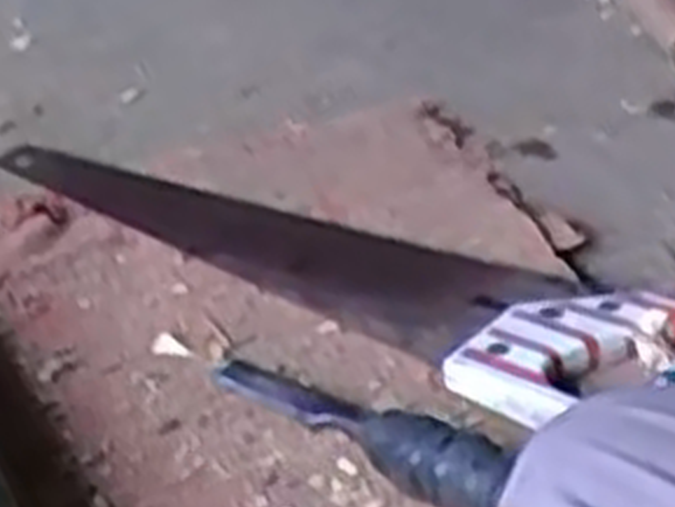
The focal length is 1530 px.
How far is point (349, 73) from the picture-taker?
103.0cm

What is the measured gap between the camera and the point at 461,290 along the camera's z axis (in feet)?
2.597

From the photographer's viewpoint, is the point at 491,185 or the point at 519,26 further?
the point at 519,26

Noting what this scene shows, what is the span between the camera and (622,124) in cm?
95.9

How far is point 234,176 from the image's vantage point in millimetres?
926

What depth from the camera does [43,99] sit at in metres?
1.046

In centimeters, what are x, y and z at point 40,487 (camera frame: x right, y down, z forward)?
(-13.9, 11.0, 70.9)

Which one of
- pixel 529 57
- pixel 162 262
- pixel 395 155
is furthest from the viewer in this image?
pixel 529 57

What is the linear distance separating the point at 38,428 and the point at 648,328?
0.304 metres

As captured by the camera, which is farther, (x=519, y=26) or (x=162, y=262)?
(x=519, y=26)

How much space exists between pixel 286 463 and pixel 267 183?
0.807 feet

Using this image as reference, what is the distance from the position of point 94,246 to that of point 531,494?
0.456 m

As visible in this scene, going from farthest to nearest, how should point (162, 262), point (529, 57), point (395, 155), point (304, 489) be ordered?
point (529, 57) > point (395, 155) > point (162, 262) > point (304, 489)

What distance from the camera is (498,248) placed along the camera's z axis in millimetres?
834

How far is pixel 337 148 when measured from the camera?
37.26 inches

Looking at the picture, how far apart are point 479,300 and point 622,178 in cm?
16.3

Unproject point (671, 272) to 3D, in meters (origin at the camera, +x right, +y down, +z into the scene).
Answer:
(0.179, 0.010, 0.826)

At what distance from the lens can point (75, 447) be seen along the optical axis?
739 millimetres

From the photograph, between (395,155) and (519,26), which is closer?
(395,155)

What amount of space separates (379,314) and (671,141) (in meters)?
0.254

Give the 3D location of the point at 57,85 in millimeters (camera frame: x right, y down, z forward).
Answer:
(-194, -116, 1054)

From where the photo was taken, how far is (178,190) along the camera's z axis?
92.6 cm

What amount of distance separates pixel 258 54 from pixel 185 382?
34.5cm
